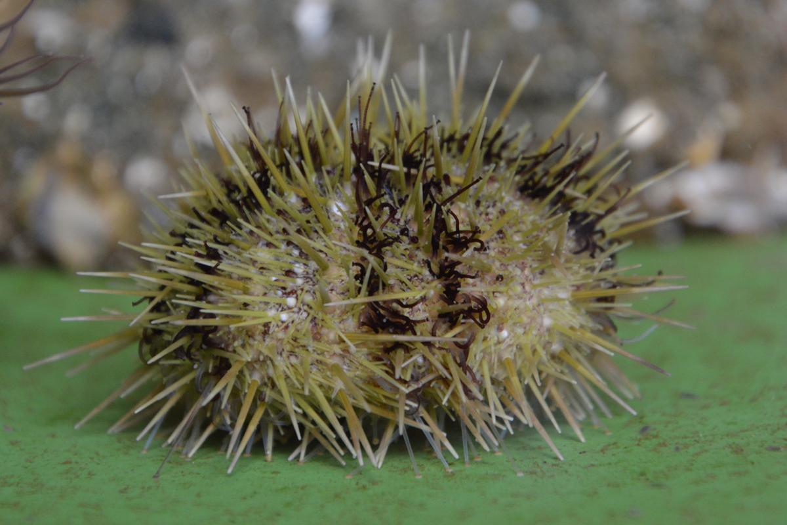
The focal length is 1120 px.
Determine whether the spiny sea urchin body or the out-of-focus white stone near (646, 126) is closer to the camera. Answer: spiny sea urchin body
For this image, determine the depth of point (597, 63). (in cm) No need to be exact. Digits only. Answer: 15
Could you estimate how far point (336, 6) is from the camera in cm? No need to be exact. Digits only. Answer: 15
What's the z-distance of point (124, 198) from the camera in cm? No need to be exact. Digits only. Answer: 14
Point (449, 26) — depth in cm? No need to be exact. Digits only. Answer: 15
